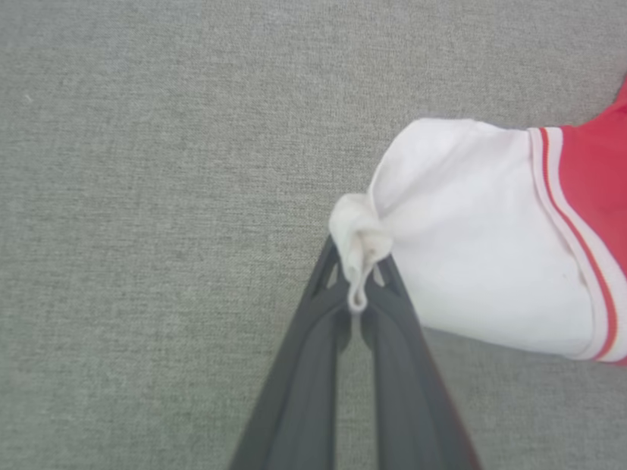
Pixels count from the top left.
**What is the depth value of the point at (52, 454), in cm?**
15 cm

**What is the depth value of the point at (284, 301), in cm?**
15 cm

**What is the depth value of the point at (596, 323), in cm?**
12 cm

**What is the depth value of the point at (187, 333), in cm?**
15 cm

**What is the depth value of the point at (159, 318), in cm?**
15 cm

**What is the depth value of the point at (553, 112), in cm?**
17 cm

